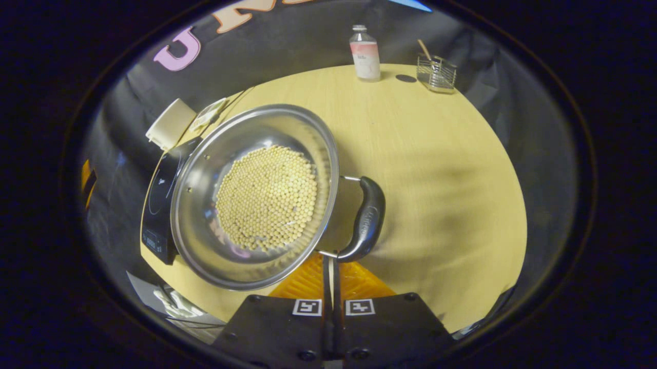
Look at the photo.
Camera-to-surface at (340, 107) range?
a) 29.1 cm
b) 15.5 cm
a)
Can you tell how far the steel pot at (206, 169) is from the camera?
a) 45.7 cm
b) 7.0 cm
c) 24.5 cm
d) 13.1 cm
c)
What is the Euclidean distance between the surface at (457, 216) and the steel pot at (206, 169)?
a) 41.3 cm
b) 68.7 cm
a)
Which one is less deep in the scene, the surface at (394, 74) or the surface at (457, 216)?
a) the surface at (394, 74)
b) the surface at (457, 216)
b)
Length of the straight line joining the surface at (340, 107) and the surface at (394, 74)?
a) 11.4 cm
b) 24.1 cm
b)
